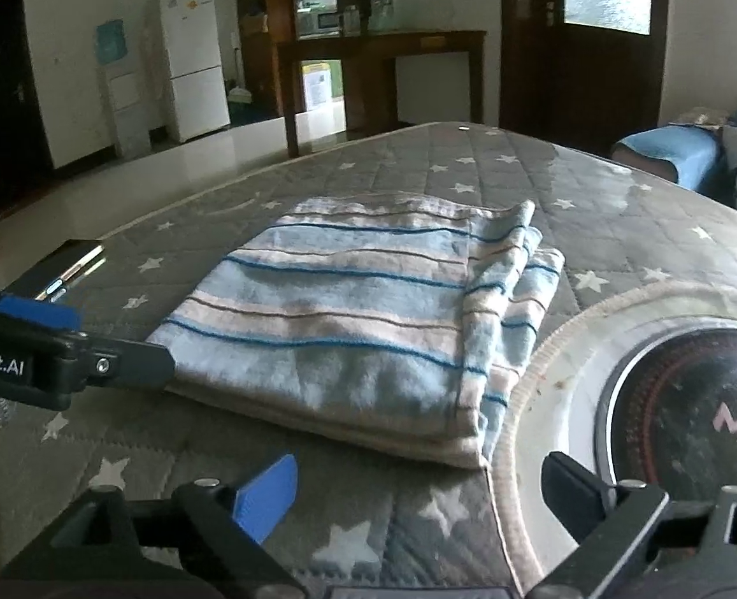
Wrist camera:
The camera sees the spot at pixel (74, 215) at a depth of 3.110 meters.
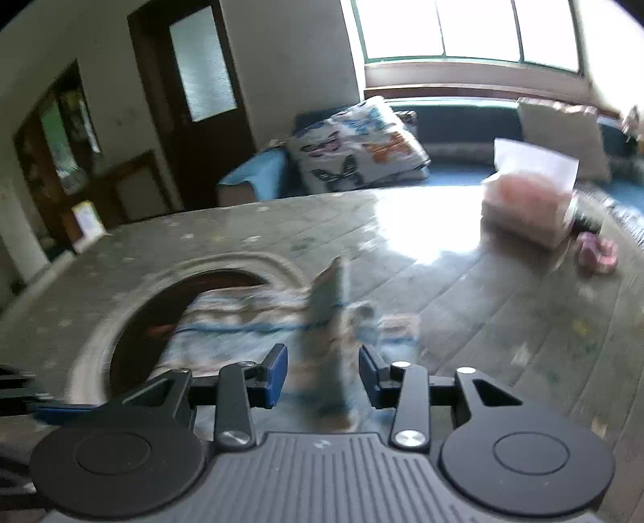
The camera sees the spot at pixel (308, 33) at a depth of 1.376 meters.
